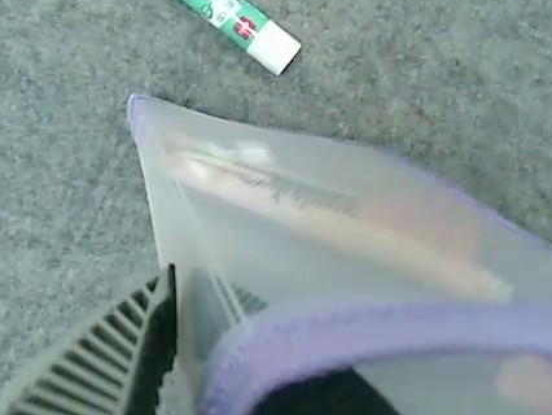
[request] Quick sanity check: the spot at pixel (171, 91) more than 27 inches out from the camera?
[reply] Nope
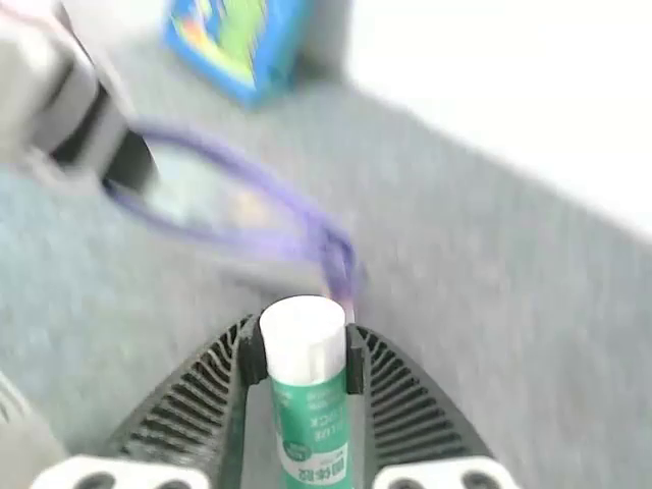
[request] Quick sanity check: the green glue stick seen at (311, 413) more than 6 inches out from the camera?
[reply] Nope
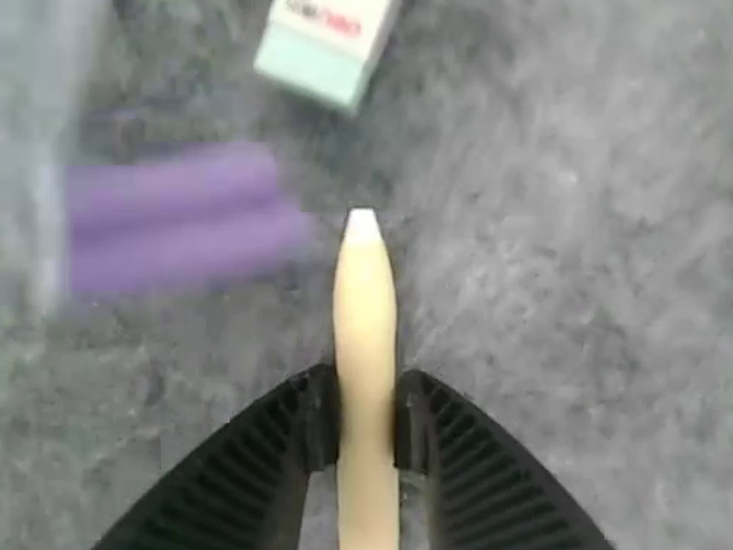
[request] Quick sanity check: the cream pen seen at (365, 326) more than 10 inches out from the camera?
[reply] Nope
